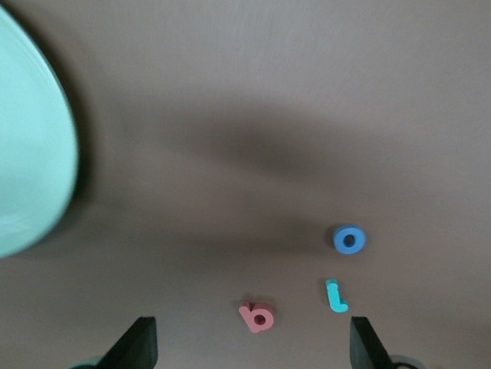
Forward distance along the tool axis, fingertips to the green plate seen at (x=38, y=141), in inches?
About 3.1in along the axis.
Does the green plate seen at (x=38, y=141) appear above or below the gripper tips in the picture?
In the picture, the green plate seen at (x=38, y=141) is above the gripper tips.
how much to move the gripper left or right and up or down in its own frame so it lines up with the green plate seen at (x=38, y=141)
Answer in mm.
Go 159mm to the left and 96mm up.
